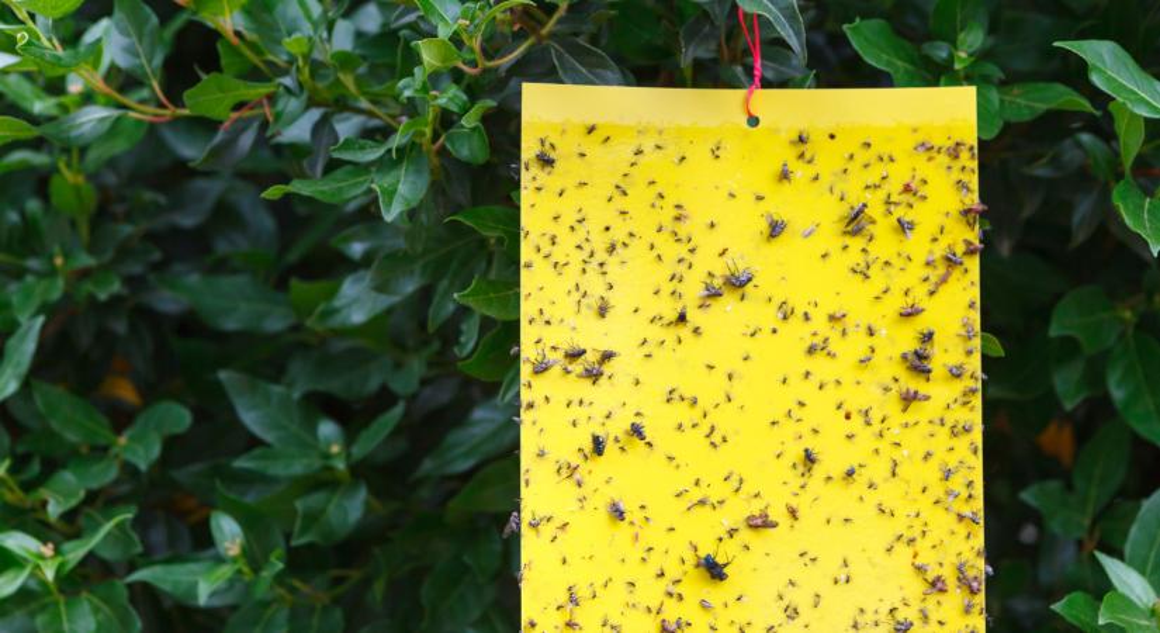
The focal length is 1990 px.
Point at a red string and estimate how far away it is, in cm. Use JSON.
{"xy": [754, 52], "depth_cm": 65.7}
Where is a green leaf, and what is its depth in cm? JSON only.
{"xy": [234, 303], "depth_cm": 86.2}
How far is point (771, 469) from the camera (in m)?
0.642
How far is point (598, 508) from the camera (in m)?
0.634
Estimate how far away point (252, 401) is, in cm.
81.1
